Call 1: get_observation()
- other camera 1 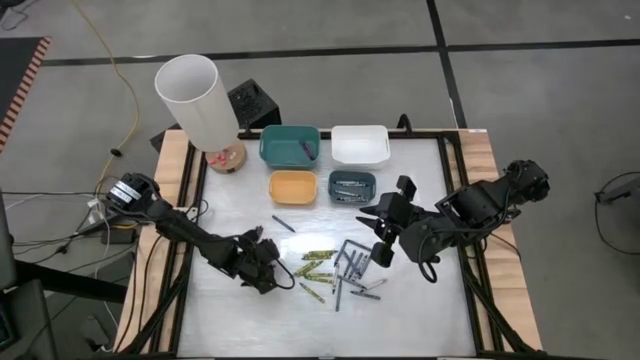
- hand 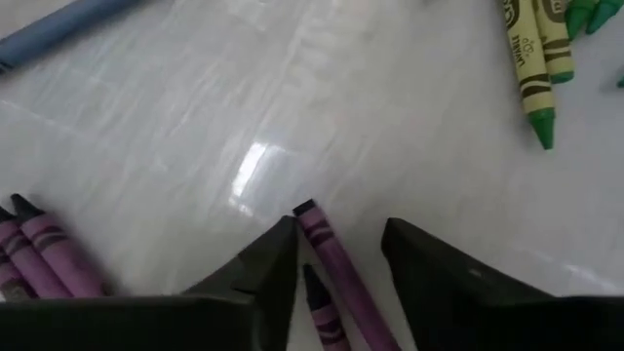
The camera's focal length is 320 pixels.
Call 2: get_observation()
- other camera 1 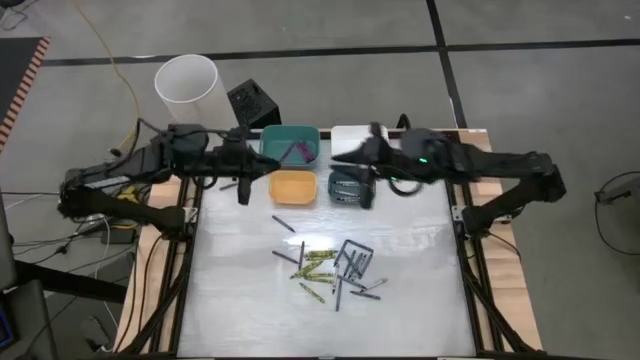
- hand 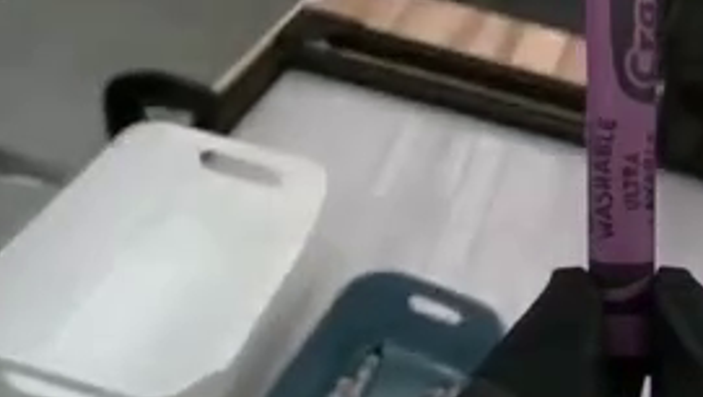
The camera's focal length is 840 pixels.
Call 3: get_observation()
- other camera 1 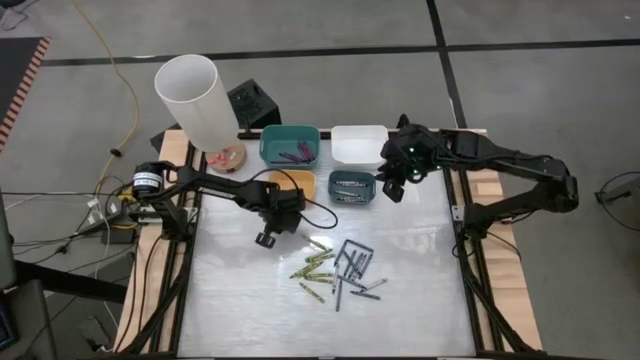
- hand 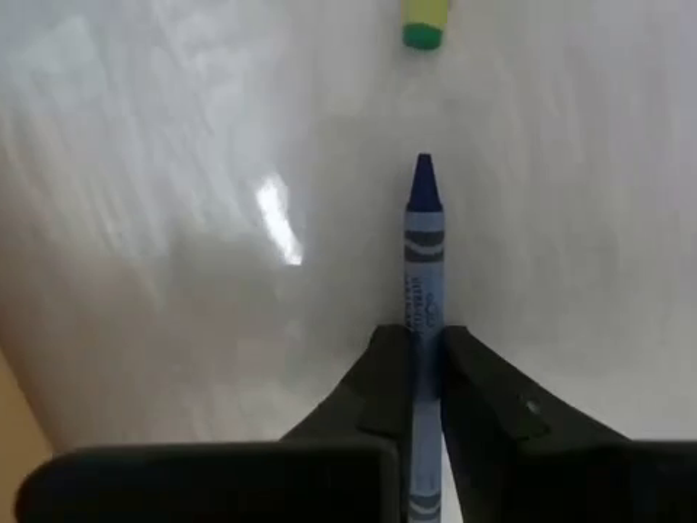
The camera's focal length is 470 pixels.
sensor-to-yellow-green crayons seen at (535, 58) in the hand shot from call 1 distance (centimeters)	10.0
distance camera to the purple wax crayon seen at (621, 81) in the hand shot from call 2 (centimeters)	8.8
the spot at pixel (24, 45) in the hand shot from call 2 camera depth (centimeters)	217.0
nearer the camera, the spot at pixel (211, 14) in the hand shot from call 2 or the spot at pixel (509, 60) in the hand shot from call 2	spot at pixel (509, 60) in the hand shot from call 2
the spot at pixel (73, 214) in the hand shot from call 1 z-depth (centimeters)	9.8
